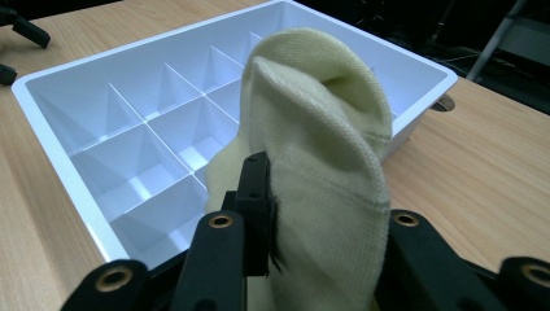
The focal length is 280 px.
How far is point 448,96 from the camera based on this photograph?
0.36m

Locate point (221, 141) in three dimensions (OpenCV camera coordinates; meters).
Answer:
(-0.053, -0.013, 0.280)

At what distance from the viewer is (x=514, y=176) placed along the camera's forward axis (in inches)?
11.11

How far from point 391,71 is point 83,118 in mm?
306

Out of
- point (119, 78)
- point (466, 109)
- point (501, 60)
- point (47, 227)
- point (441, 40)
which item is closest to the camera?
point (47, 227)

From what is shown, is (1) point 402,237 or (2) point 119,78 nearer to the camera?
(1) point 402,237

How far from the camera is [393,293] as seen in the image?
65 mm

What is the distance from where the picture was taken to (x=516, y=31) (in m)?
1.23

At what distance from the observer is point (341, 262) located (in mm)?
64

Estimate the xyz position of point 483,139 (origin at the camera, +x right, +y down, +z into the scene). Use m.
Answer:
(0.236, -0.018, 0.316)

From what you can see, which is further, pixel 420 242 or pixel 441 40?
pixel 441 40

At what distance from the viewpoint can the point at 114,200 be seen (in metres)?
0.24

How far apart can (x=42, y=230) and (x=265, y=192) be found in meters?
0.24

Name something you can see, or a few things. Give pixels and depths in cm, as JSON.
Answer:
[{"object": "pale yellow sock", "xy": [317, 169], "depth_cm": 6.9}]

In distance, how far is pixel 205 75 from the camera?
0.33m

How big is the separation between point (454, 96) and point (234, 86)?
289 mm

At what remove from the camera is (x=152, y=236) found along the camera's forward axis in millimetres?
206

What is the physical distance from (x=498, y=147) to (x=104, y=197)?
402mm
